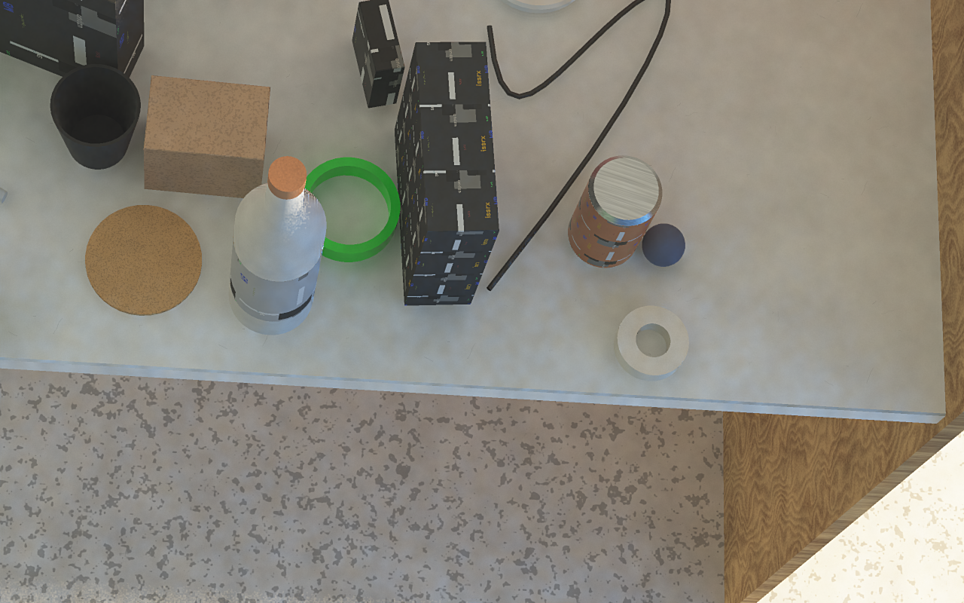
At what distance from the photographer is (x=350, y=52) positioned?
88.77 inches

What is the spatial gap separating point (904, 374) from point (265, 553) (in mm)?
1076

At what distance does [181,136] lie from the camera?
2.101 m

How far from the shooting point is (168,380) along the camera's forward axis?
3089 millimetres

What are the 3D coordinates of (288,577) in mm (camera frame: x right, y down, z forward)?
(-244, 347, 3029)

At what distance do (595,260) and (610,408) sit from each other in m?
0.971

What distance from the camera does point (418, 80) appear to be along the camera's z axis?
2.039 meters

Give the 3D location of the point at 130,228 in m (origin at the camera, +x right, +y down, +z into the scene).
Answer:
(-0.316, -0.065, 2.169)

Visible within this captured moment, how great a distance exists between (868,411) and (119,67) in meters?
0.747

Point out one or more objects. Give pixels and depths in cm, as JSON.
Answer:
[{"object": "ball", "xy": [663, 245], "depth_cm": 219.2}, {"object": "box", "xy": [378, 53], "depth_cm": 216.4}]

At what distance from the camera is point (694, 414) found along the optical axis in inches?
124.56

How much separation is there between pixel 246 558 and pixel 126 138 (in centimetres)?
102.2

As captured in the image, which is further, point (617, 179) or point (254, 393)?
point (254, 393)

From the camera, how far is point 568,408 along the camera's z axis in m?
3.145

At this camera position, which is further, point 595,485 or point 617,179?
point 595,485

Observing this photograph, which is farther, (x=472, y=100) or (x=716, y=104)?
(x=716, y=104)

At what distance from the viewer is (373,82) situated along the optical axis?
7.161 feet

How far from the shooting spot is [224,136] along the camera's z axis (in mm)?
2106
